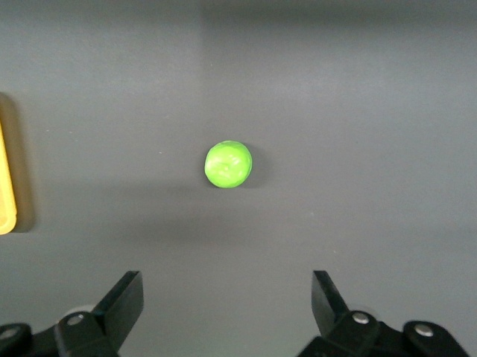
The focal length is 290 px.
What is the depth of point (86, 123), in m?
0.51
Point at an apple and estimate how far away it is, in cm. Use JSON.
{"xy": [227, 163], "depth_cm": 43.8}
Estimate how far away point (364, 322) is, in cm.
10.0
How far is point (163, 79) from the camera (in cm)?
48.3
